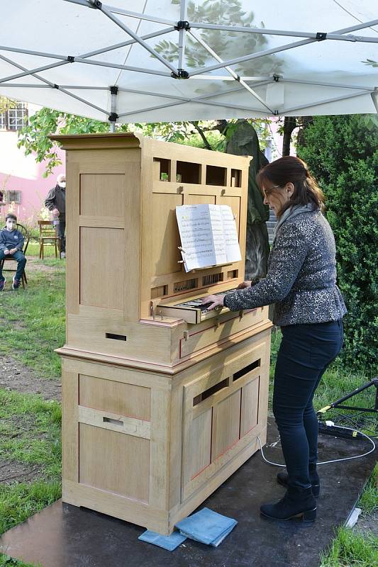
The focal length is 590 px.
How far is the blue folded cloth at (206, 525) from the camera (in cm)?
297.1
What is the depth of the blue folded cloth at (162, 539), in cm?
287.7
